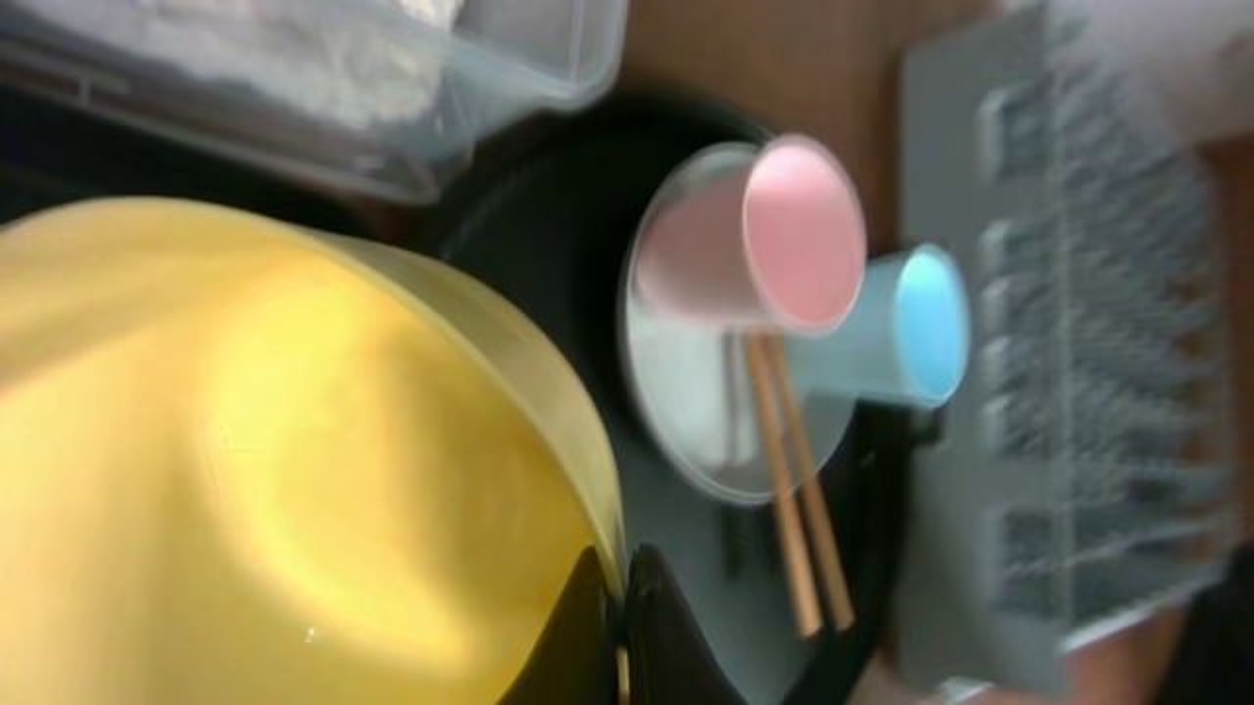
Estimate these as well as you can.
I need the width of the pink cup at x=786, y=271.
3.6 in, roughly.
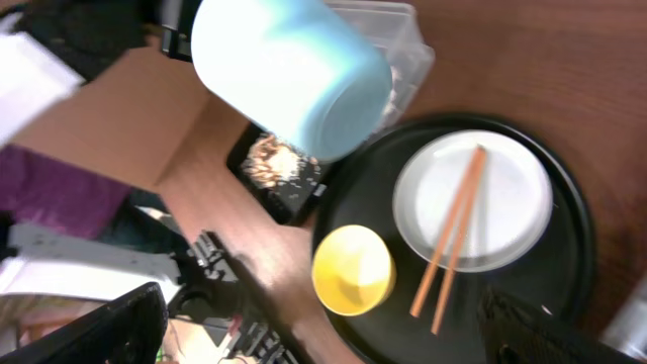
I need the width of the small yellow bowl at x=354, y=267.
4.6 in, roughly.
